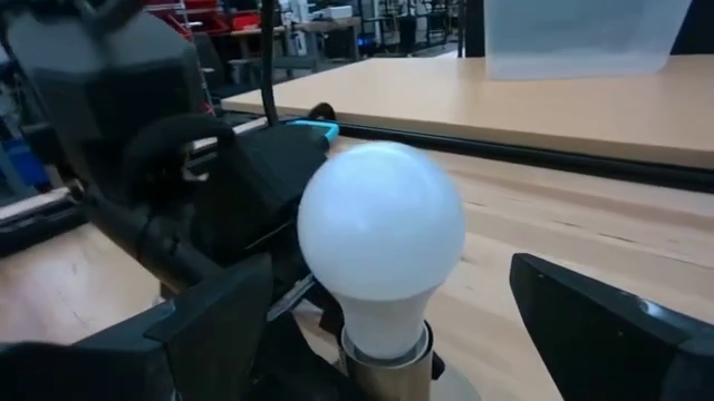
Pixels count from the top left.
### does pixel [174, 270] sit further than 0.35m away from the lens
Nope.

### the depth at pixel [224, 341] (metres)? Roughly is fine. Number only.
0.08

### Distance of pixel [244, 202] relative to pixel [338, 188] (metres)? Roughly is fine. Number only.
0.05

